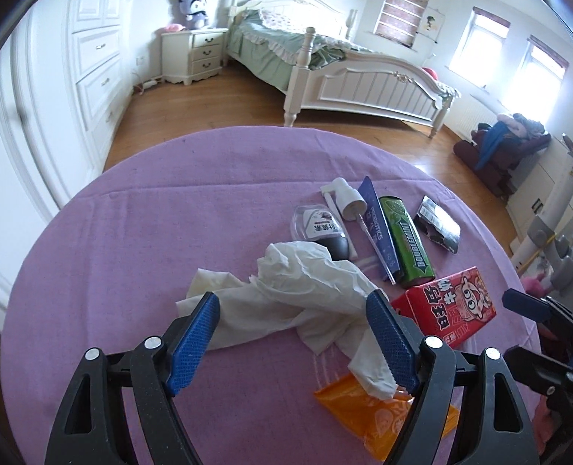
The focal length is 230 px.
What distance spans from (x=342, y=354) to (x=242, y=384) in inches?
2.35

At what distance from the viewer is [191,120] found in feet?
4.366

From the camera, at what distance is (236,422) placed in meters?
0.087

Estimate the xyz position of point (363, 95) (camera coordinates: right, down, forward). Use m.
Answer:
(0.561, -1.018, 1.428)

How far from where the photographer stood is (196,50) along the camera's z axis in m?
1.595

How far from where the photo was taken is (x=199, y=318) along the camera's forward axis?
0.091 m

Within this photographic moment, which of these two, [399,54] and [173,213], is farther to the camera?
[399,54]

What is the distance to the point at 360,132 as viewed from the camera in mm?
1637

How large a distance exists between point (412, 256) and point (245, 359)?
5.38 inches

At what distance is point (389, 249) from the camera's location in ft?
0.529

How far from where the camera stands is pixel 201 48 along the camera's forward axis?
5.353 ft

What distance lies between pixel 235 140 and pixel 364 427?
0.256m

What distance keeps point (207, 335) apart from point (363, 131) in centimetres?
189.6

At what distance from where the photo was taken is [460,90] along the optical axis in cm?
209.1

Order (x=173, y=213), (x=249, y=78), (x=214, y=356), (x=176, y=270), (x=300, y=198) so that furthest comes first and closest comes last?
(x=249, y=78) > (x=300, y=198) > (x=173, y=213) > (x=176, y=270) > (x=214, y=356)

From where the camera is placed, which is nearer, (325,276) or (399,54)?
(325,276)

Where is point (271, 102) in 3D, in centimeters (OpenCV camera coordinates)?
(-13.0, -107.6, 169.4)
